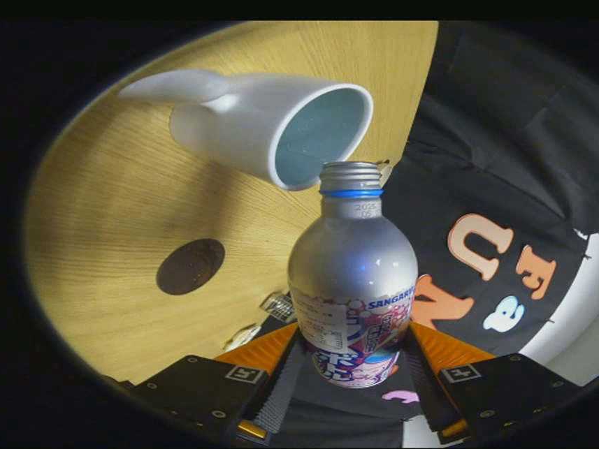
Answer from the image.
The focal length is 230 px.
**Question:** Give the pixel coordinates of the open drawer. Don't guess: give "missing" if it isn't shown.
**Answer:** missing

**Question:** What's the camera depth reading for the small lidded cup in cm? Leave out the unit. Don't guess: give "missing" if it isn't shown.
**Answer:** missing

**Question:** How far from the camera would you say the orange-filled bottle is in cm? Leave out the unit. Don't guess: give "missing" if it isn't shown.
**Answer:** missing

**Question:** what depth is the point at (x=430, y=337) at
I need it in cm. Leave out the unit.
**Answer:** 9.5

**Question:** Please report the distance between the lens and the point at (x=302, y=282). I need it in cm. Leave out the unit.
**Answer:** 10.1

